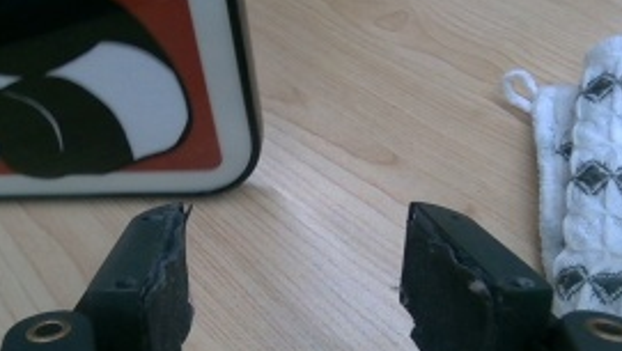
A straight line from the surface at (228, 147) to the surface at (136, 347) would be 10 cm long.
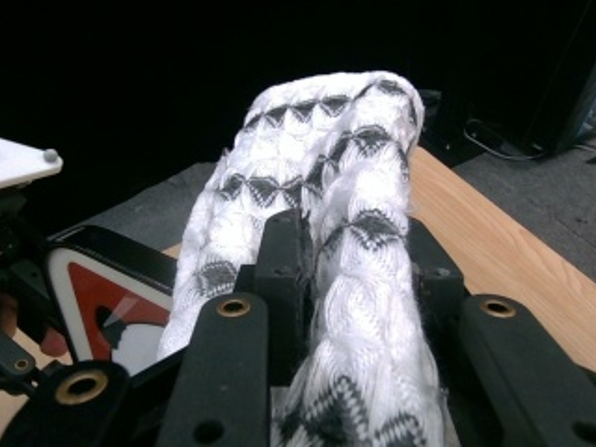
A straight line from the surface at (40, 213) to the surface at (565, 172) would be 173 cm long.
